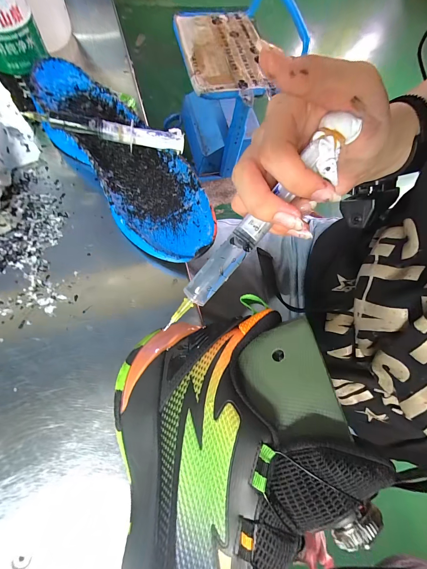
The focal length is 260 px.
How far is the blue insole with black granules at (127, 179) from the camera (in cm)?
28.8
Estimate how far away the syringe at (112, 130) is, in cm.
27.1
